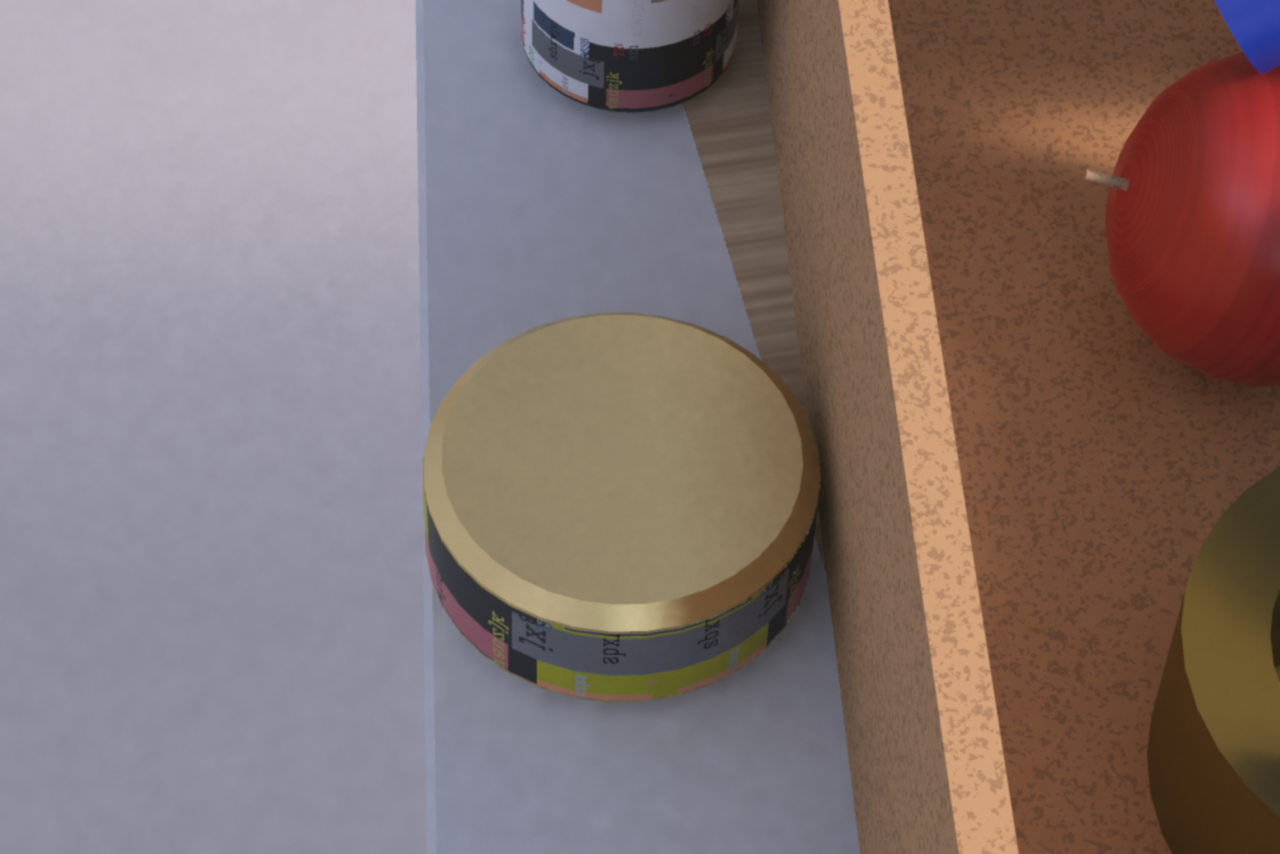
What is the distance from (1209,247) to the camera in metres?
0.736

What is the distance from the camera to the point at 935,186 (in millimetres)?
820

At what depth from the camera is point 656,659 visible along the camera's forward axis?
28.19 inches

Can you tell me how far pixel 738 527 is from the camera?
0.718m

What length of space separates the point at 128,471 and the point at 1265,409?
0.826 meters

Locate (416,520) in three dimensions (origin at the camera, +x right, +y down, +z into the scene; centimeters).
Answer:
(-9.8, 4.1, 150.8)

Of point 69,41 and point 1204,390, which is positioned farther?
point 69,41

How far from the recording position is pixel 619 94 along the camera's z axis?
825mm

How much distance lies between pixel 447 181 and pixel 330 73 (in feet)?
2.825

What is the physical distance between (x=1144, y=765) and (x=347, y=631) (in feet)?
2.572

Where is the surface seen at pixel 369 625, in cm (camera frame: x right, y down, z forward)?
(-11.6, 8.5, 147.4)

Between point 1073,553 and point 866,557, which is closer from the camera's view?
point 866,557

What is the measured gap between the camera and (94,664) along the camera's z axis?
1.458 meters

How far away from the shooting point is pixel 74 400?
1543mm

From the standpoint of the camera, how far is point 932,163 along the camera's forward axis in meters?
0.824

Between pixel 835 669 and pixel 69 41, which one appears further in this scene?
pixel 69 41

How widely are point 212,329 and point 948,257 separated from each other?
809 millimetres
